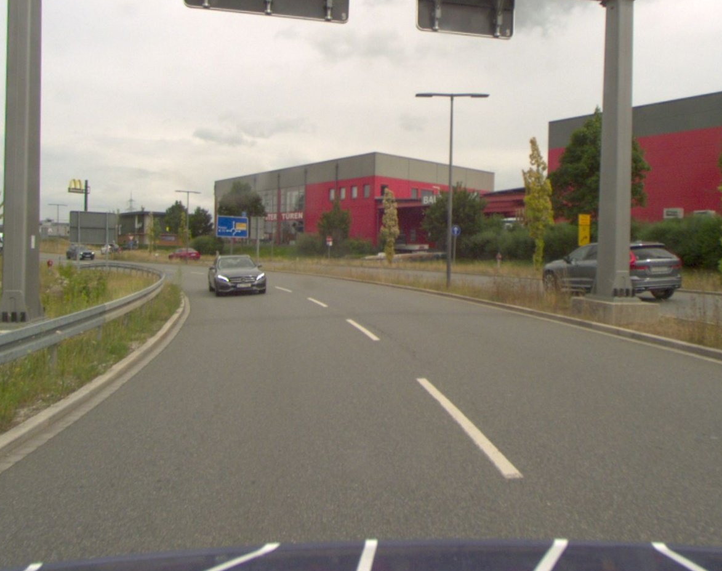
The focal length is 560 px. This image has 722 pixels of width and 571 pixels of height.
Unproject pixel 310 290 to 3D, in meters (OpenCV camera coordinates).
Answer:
(-1.94, 0.17, 22.01)

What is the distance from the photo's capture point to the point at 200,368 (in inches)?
335

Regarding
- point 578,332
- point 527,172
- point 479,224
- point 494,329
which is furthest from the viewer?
point 479,224

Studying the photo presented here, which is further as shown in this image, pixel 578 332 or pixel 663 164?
pixel 663 164

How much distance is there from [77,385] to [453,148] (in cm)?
1546

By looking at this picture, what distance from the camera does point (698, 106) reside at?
3716 cm

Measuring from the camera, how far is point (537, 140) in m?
26.8

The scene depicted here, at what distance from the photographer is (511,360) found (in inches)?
319

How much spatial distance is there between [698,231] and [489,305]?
18327 millimetres

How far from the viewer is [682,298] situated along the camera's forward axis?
14.1m

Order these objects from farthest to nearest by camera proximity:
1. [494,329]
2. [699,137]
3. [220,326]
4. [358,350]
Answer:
[699,137]
[220,326]
[494,329]
[358,350]

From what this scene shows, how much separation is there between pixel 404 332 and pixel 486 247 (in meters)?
32.5

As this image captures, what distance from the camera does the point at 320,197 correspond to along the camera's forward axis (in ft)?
234

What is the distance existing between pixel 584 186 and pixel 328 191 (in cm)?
4192

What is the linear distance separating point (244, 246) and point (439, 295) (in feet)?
215

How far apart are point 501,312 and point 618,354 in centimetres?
529

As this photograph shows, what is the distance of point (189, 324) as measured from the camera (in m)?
13.8

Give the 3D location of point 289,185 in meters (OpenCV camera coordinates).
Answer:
(-9.69, -13.92, 76.80)

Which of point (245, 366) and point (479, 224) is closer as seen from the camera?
point (245, 366)

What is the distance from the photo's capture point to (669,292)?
13.3m

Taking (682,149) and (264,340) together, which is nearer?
(264,340)

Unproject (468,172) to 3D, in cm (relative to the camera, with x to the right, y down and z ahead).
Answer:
(1428, -1493, 7277)

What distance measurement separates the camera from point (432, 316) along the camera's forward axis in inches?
526
